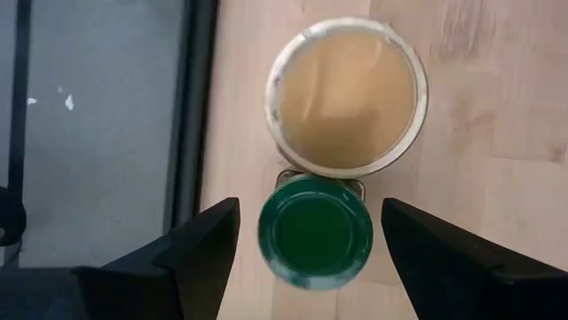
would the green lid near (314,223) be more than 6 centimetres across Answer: nope
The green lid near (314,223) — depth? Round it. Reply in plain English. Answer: The distance from the camera to the green lid near (314,223) is 11 centimetres.
